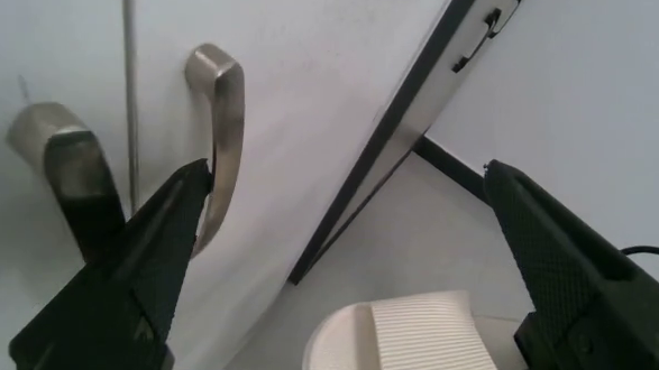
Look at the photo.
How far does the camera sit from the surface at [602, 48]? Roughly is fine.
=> 0.97 metres
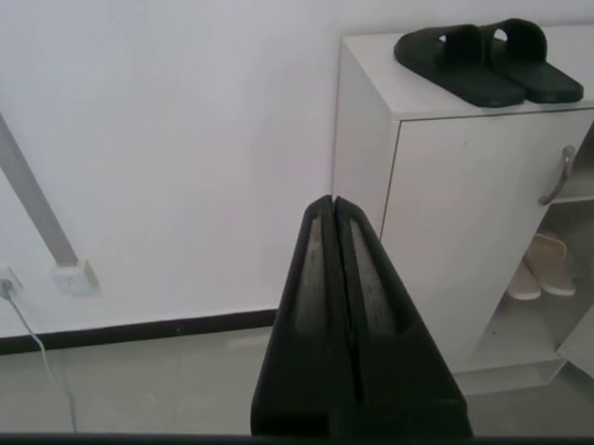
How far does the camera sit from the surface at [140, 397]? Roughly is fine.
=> 1.06 metres
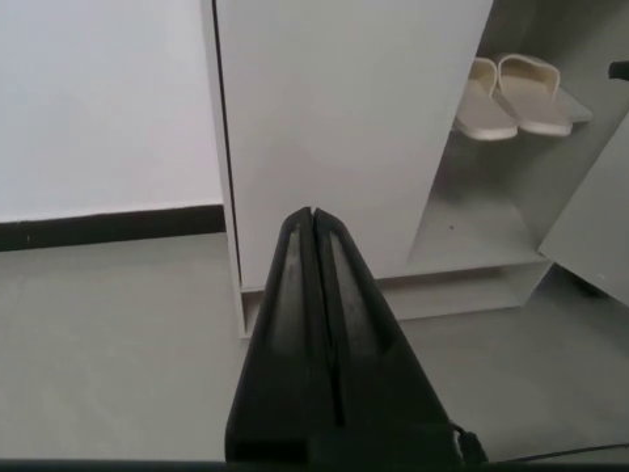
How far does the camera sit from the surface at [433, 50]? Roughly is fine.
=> 0.47 metres
